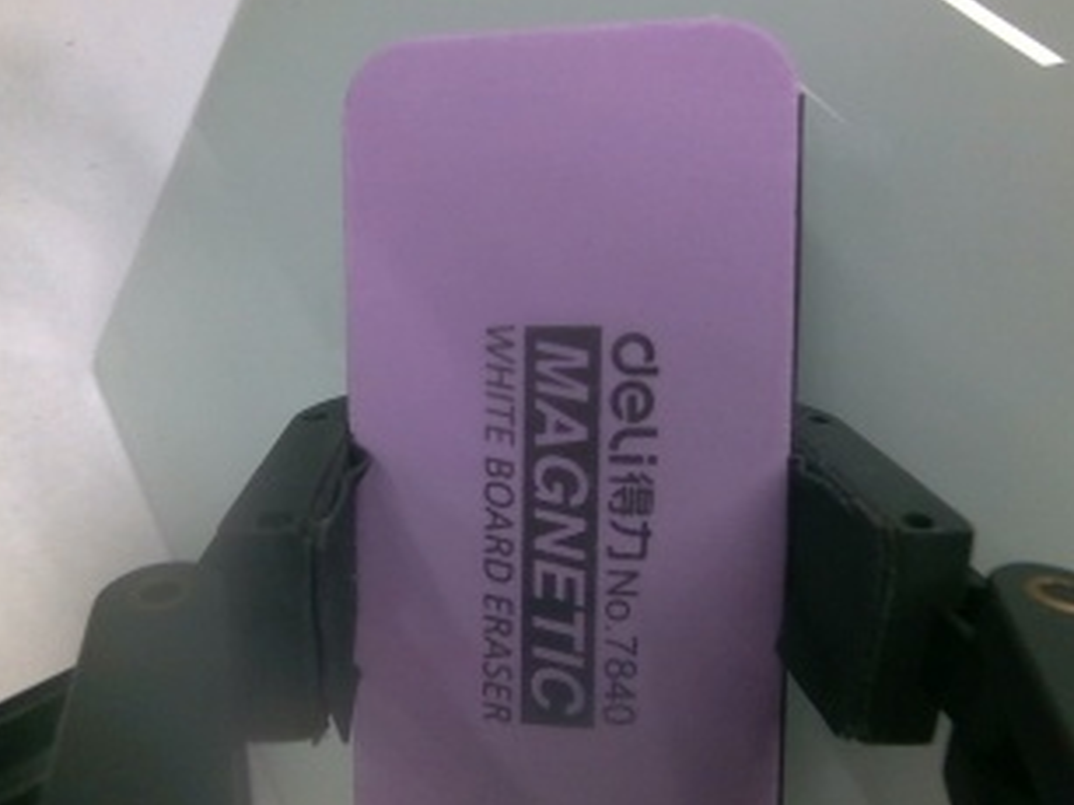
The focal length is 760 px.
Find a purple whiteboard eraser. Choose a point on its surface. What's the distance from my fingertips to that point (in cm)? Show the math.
Where the fingertips would meet: at (548, 449), depth ≈ 11.2 cm
Purple whiteboard eraser: at (575, 155), depth ≈ 8.1 cm
Ahead = object depth - fingertip depth = 8.1 - 11.2 = -3.1 cm
Right of the fingertips ≈ 0.0 cm
Down from the fingertips ≈ -3.3 cm
Distance = sqrt(ahead^2 + right^2 + down^2) = sqrt((-3.1)^2 + 0.0^2 + (-3.3)^2) = 4.5 cm
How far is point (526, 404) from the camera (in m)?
0.08
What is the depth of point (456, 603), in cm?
8.7
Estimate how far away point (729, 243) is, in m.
0.08
